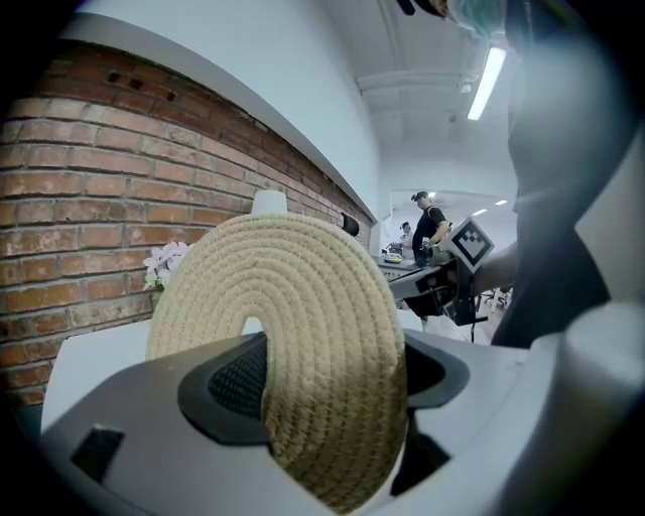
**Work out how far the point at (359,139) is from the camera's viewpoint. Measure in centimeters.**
131.9cm.

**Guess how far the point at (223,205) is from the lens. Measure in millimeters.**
448mm.

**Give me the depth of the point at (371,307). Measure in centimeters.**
7.0cm.

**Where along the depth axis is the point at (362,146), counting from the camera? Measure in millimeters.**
1445mm.

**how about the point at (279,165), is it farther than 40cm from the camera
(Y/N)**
Y.

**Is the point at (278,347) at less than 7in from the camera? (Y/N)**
Y.

